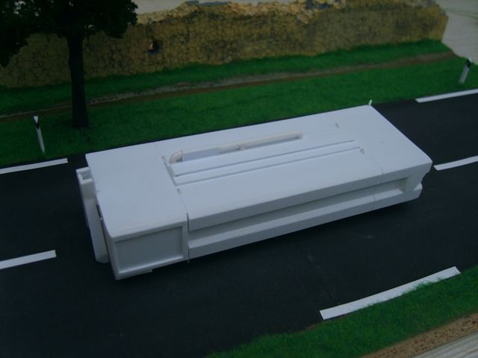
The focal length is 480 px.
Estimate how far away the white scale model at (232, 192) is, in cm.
12.8
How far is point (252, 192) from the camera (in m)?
0.120
